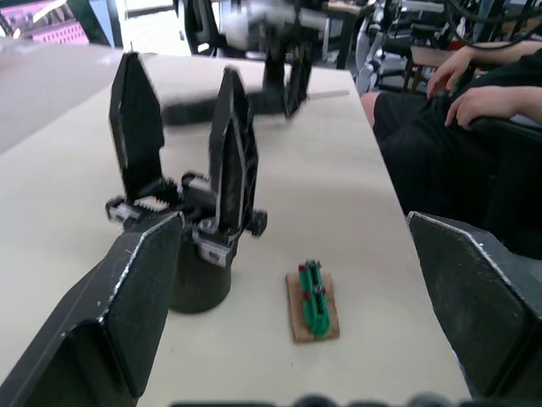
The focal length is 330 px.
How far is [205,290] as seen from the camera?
0.191 m

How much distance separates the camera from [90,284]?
2.55 inches

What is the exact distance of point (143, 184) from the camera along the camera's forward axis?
18.6cm

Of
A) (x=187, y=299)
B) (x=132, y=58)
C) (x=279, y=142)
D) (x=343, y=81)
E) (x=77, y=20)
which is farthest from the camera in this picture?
(x=77, y=20)

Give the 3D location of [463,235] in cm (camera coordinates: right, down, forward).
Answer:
(4.4, 0.7, 7.5)

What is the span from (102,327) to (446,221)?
82 mm

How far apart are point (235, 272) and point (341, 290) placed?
0.236 feet

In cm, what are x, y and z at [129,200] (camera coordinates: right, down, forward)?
(-7.9, -0.2, 18.8)

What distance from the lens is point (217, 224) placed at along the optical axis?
16.5 centimetres

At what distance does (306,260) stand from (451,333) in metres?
0.142

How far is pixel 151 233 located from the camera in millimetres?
79

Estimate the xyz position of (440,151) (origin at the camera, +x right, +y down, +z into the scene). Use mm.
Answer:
(431, -131, 830)

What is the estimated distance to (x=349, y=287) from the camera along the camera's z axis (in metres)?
0.223

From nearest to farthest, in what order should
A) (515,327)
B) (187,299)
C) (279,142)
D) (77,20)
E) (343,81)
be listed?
(515,327), (187,299), (279,142), (343,81), (77,20)

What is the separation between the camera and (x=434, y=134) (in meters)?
0.860

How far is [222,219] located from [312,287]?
0.254 ft

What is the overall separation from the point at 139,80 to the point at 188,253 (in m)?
0.087

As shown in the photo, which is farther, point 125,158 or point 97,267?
point 125,158

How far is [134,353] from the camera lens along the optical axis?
6.7 cm

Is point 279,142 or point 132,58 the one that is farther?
point 279,142

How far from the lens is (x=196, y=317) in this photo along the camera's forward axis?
0.646ft

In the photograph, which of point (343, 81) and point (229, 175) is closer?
point (229, 175)
